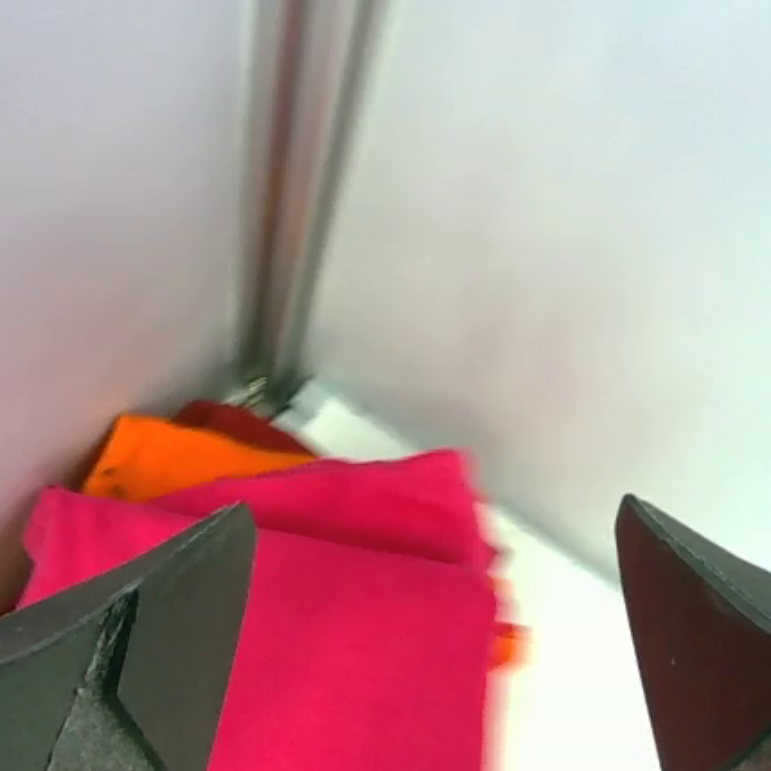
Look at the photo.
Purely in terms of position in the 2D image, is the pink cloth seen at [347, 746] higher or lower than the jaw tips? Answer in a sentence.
The pink cloth seen at [347, 746] is lower in the 2D image.
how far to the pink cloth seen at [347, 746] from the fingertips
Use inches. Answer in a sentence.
It measures 6 inches.
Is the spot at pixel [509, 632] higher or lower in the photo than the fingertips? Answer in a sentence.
In the photo, the spot at pixel [509, 632] appears lower than the fingertips.
